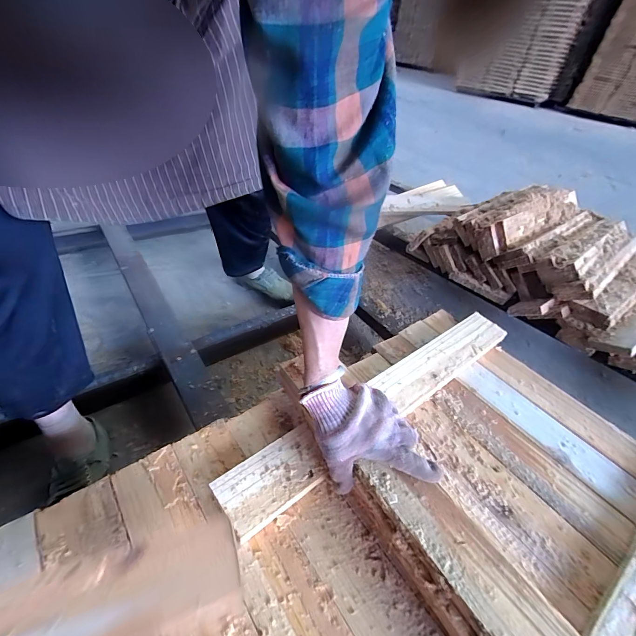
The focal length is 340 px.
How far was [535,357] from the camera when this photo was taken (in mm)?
957

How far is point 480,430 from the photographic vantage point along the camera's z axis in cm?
51.1

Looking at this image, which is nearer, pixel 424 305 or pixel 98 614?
pixel 98 614

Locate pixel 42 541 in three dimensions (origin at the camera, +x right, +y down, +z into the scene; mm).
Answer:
(-284, 230, 353)

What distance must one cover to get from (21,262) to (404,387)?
53.8 centimetres

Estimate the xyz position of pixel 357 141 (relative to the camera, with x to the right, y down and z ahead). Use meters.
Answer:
(0.028, -0.126, 0.246)

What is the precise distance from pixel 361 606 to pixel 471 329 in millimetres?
498

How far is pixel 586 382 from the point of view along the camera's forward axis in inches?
35.63

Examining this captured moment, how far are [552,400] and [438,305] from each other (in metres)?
0.516

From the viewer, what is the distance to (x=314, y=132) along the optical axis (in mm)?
232

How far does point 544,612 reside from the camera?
0.307 meters

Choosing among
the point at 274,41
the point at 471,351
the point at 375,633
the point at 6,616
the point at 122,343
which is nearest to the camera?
the point at 274,41

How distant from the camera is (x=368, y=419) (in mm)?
398

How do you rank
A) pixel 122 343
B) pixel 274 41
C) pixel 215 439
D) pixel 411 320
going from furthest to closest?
pixel 411 320 > pixel 122 343 > pixel 215 439 > pixel 274 41

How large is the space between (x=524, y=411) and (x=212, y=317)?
2.389 feet

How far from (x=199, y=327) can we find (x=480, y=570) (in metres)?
0.746

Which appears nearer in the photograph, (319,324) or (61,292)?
(319,324)

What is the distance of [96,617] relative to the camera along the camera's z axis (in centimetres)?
26.9

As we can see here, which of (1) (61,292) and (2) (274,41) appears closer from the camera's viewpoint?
(2) (274,41)

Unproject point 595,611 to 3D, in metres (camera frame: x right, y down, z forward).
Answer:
(0.290, 0.306, 0.359)

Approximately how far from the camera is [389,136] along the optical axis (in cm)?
24.4

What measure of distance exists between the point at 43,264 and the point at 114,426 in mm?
357

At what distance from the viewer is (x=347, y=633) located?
32.6 cm
